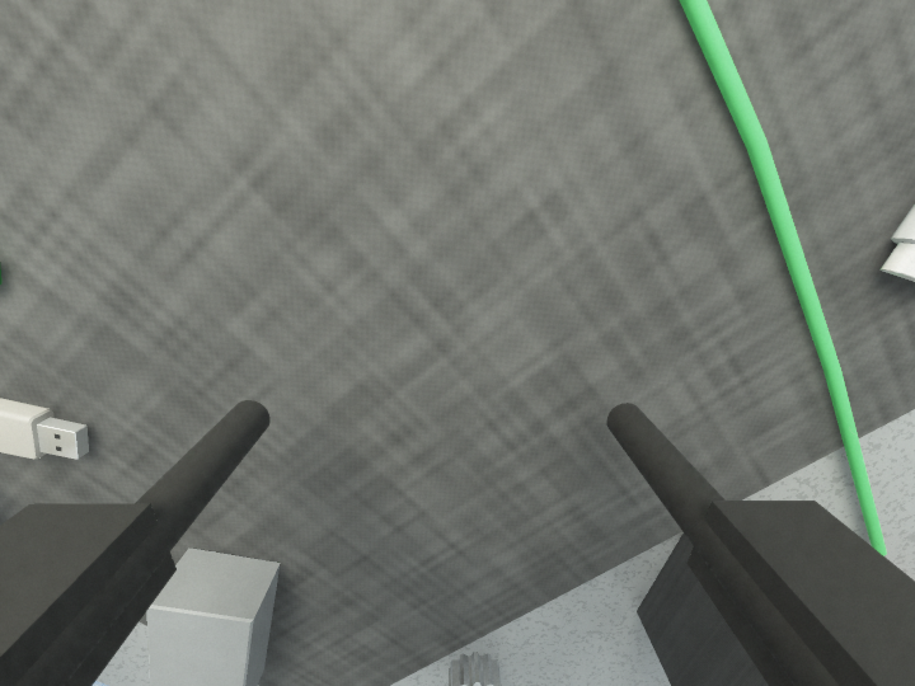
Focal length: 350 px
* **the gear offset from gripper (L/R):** right 1.4 centimetres
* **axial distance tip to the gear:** 1.4 centimetres
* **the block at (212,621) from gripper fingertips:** 12.2 centimetres
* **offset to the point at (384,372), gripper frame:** left 2.0 centimetres, up 0.3 centimetres, forward 2.2 centimetres
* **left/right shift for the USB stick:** left 13.6 centimetres
